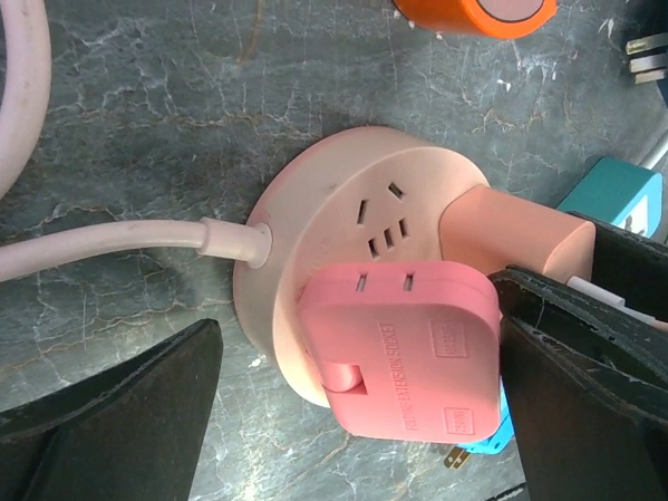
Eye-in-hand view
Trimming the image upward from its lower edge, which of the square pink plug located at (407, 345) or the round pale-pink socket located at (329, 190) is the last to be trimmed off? the round pale-pink socket
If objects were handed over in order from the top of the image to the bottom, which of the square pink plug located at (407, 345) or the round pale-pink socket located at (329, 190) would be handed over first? the round pale-pink socket
